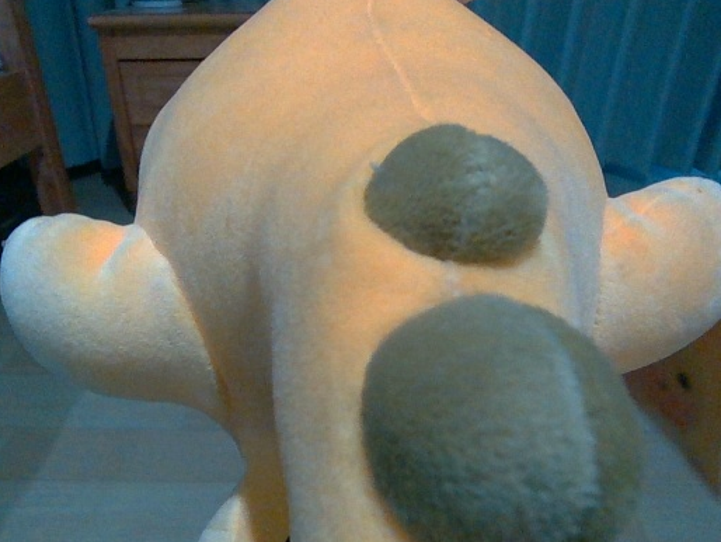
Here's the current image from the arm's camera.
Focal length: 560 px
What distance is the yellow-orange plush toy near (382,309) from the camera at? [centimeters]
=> about 6.4 cm
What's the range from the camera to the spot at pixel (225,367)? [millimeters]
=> about 116 mm
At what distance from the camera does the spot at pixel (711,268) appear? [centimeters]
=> about 13.4 cm
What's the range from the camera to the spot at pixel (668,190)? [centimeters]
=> about 14.6 cm
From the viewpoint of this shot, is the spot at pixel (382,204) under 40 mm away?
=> no
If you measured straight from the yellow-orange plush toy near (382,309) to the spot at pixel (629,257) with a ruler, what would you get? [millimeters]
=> about 86 mm
